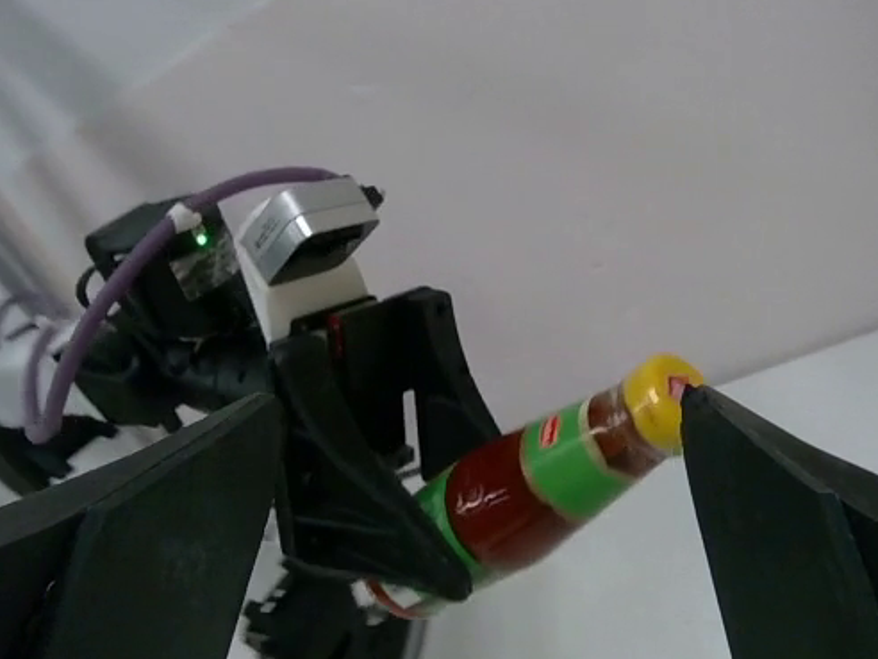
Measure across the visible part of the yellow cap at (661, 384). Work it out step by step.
True span ≈ 2.9 cm
Edge pixels: (645, 438), (670, 356)
Apparent span = √((670 - 645)² + (438 - 356)²) = 86 px
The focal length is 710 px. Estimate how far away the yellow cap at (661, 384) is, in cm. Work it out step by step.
Distance from the camera = focal length · true span / apparent span = 710 · 2.9 / 86 = 23.9 cm
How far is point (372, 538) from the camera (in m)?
0.289
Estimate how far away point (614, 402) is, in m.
0.239
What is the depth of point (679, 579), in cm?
56.6
